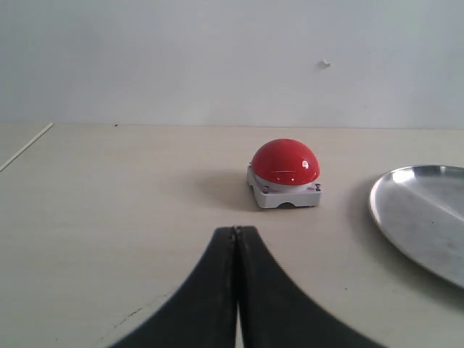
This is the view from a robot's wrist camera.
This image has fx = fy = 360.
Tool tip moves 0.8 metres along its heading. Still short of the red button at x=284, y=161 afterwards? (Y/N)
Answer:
N
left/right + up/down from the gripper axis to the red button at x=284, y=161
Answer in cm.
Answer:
right: 6.7 centimetres and down: 9.2 centimetres
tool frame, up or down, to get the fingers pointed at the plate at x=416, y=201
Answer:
down
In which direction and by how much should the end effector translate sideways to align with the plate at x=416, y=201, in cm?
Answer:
right: 24.8 centimetres
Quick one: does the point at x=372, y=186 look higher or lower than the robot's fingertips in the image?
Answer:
higher
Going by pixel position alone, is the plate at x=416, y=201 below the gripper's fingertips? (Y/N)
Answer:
N
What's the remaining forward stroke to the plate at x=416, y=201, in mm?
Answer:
332 millimetres
